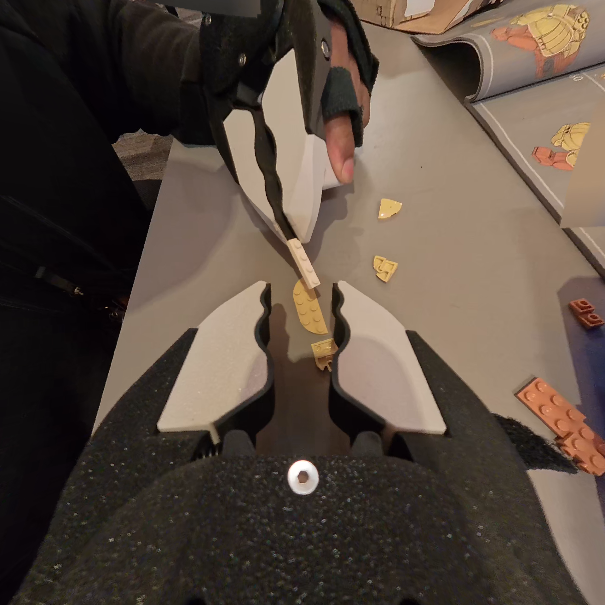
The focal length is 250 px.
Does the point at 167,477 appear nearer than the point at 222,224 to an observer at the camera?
Yes

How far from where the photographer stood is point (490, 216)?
0.18 m

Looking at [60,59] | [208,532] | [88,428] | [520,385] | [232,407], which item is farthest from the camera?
[60,59]

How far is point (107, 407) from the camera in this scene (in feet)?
0.59

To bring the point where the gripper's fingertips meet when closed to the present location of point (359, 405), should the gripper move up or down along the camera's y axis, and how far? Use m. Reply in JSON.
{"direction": "down", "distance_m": 0.037}

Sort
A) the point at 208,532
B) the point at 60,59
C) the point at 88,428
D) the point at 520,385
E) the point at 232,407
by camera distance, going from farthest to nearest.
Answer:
the point at 60,59 → the point at 88,428 → the point at 520,385 → the point at 232,407 → the point at 208,532

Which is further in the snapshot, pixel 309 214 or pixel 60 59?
pixel 60 59

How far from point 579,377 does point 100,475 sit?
0.674 feet

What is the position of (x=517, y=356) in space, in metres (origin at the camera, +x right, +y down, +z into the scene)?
(0.122, 0.031, 0.144)

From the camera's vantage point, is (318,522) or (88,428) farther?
(88,428)

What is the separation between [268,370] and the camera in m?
0.08

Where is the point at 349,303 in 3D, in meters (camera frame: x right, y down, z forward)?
(0.020, 0.000, 0.109)

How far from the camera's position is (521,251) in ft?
0.55

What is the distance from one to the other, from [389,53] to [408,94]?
0.08 m

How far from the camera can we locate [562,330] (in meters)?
0.14

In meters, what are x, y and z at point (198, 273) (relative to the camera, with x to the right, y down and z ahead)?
(-0.088, -0.024, 0.213)

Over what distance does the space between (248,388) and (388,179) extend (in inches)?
8.38

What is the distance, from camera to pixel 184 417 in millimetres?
64

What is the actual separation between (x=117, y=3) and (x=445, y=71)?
0.34 meters

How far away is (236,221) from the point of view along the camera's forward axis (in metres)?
0.23

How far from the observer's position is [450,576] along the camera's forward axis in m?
0.04

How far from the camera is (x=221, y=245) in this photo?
0.725ft

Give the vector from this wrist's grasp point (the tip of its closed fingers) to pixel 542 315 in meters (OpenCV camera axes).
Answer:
(0.142, 0.017, 0.006)

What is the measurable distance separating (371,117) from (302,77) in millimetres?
163

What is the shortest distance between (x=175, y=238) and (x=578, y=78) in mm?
372

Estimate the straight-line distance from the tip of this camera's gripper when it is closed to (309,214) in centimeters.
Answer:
4.2

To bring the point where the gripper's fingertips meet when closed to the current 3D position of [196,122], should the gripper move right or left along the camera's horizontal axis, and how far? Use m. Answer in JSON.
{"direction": "left", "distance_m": 0.113}
